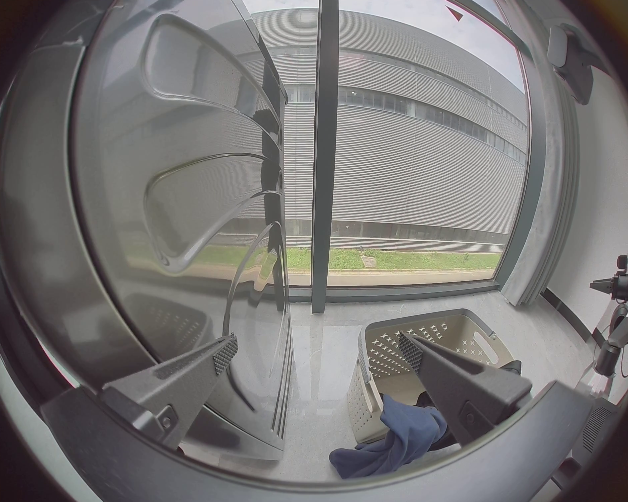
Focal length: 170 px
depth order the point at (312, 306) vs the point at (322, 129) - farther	The point at (312, 306).
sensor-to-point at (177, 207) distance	7.2 cm.
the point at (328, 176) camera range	57.7 cm.
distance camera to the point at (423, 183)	73.5 cm.
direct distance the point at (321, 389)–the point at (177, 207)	68.2 cm.
